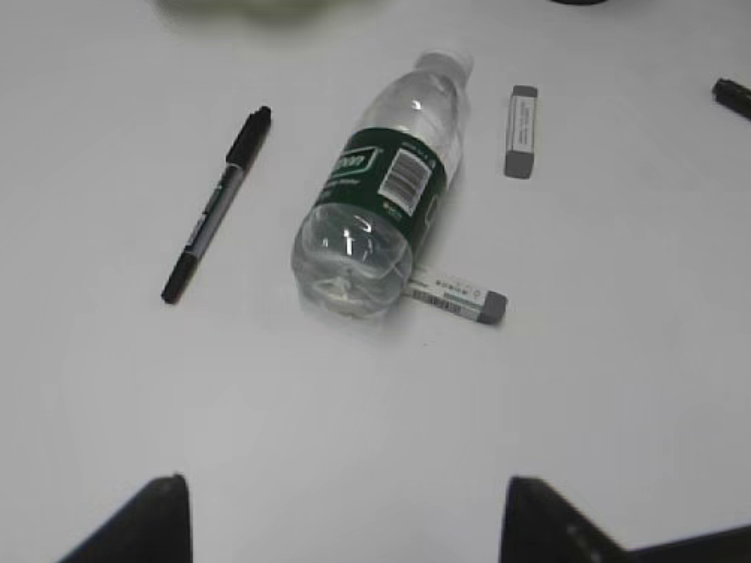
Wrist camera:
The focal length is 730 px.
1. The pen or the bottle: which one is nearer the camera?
Closer: the bottle
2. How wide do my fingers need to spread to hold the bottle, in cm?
About 5.7 cm across.
